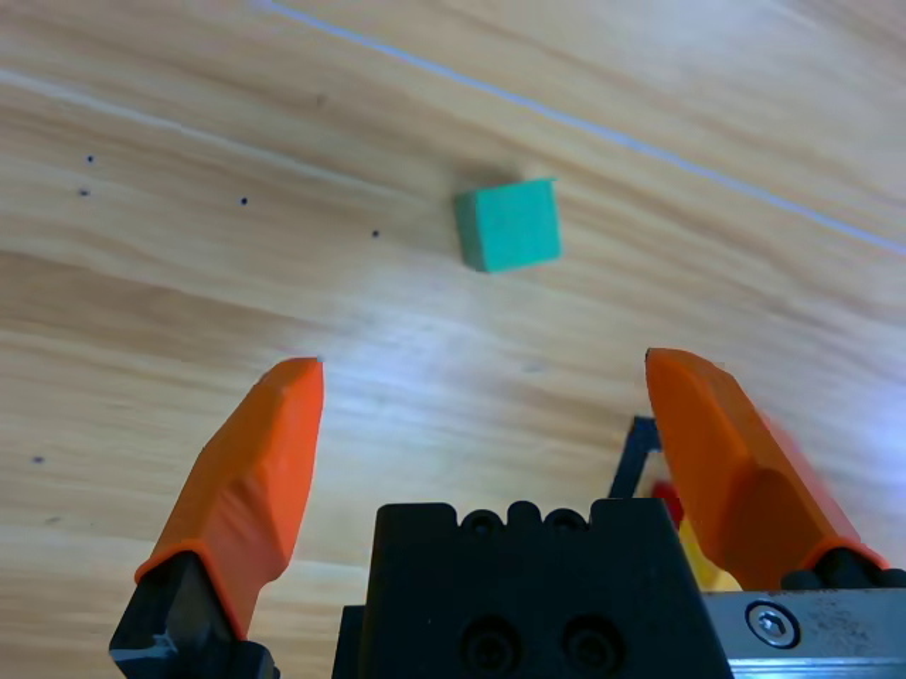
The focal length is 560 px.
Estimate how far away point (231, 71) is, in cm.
26.3
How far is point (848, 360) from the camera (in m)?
0.39
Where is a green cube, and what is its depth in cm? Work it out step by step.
Location: (507, 225)
Opposite edges: (502, 187), (516, 268)
Span in the image = √((516 − 502)² + (268 − 187)²) = 82 px
Real span ≈ 3.9 cm
Distance = focal length × real span ÷ span in the image = 560 × 3.9 ÷ 82 = 26.6 cm
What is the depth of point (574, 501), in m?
0.36
